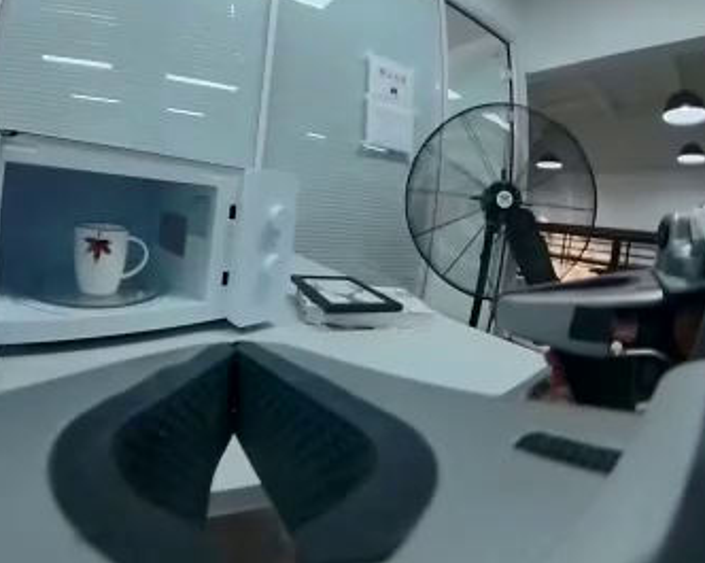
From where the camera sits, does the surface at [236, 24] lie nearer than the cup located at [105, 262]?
No.
